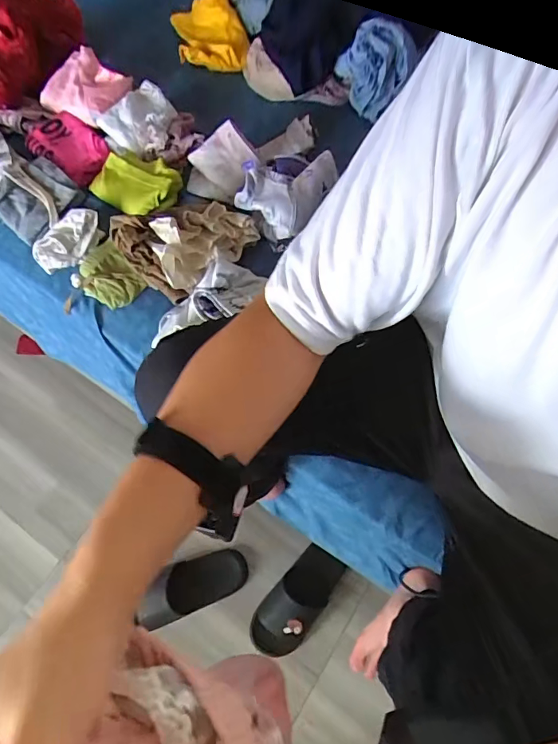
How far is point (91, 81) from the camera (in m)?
0.829
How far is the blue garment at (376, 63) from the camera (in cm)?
80.6
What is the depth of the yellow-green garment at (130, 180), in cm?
79.5
